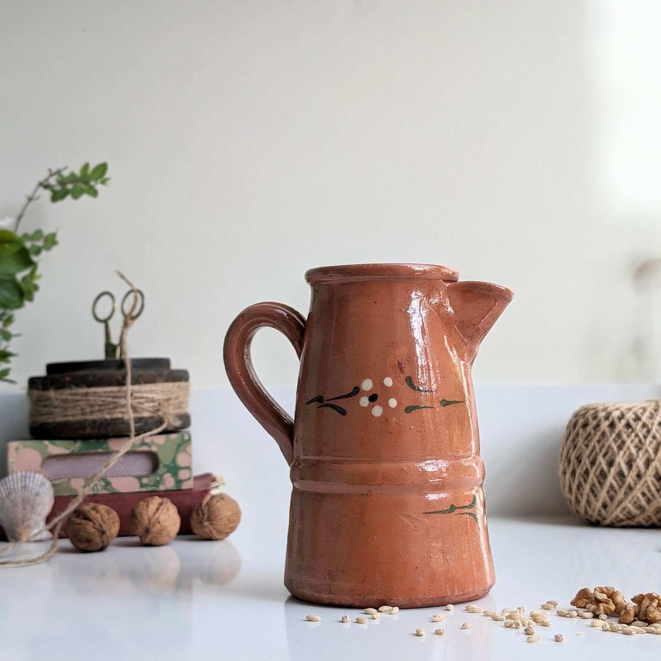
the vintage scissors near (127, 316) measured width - 1.4 inches
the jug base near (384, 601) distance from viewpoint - 26.8 inches
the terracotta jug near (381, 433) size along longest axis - 7.9 inches
